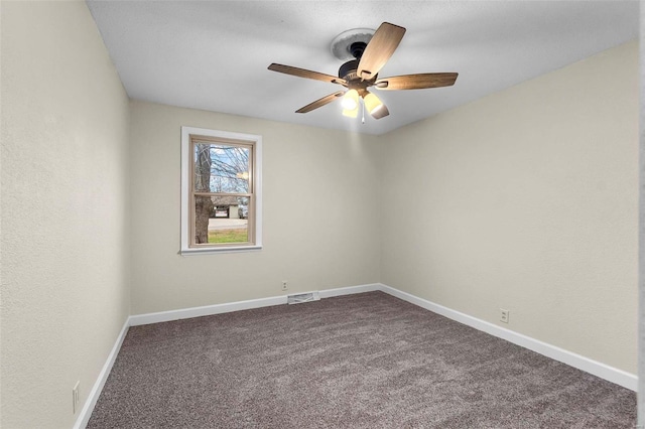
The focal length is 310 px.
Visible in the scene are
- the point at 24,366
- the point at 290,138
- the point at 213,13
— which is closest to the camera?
the point at 24,366

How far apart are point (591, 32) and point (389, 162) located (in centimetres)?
278

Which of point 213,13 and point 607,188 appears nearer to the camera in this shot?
point 213,13

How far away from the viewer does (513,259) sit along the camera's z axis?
2.98 meters

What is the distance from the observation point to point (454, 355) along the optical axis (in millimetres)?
2701

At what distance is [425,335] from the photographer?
123 inches

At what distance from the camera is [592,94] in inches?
94.4

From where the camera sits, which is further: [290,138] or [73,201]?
[290,138]

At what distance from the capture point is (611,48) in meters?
2.28

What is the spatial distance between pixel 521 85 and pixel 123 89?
382 cm

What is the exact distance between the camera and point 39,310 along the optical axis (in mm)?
1244

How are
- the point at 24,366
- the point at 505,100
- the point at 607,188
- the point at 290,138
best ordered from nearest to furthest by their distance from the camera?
1. the point at 24,366
2. the point at 607,188
3. the point at 505,100
4. the point at 290,138

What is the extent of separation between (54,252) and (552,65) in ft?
11.8

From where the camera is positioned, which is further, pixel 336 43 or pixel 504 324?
pixel 504 324

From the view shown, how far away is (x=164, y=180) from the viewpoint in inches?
140

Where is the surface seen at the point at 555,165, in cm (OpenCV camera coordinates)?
(200, -42, 263)

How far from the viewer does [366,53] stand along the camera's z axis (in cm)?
176

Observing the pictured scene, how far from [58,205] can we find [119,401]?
143 cm

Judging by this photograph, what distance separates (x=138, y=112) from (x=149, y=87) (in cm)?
53

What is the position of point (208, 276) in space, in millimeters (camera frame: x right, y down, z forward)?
(-1397, 757, 3756)

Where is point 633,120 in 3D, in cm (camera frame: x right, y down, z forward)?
(219, -66, 217)

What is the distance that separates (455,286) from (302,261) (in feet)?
6.49

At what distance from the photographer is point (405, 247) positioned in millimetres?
4387
